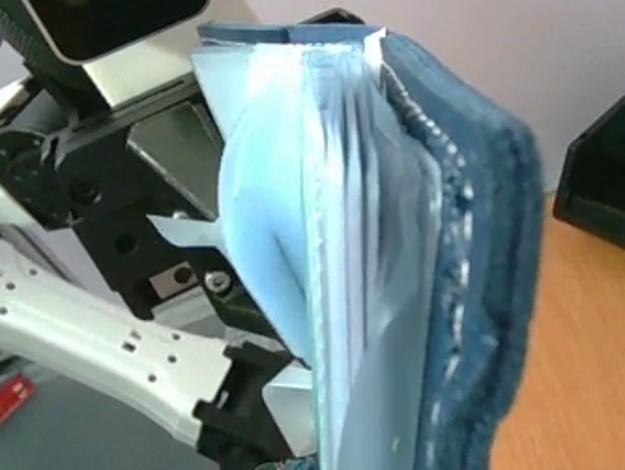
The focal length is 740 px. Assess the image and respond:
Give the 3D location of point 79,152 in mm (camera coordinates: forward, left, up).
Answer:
(198, 61, 22)

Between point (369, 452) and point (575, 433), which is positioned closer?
point (369, 452)

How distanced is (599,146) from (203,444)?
424 mm

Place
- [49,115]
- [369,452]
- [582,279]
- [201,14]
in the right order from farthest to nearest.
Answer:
[582,279], [49,115], [201,14], [369,452]

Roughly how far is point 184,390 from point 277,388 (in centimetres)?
6.1

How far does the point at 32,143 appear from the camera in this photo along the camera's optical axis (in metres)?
0.315

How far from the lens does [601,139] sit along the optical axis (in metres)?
0.644

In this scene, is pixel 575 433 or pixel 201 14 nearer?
pixel 201 14

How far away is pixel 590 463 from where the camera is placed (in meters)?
0.507

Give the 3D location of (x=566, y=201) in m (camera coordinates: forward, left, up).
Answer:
(0.647, -0.227, 0.030)

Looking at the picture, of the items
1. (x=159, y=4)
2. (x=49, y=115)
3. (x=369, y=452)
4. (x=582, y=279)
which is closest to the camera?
(x=369, y=452)

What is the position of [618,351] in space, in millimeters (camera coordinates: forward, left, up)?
(560, -239, -90)

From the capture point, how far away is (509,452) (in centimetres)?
54.1

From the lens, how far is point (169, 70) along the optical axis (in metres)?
0.212

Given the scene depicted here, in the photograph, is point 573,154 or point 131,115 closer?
point 131,115

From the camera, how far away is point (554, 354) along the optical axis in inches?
23.06

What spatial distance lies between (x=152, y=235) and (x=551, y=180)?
62.0 centimetres

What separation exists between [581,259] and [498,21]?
23.4 centimetres

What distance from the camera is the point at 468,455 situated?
62 mm

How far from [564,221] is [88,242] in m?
0.523

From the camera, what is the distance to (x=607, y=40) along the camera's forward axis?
27.51 inches

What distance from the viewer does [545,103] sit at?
2.418ft

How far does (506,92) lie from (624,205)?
16.2cm
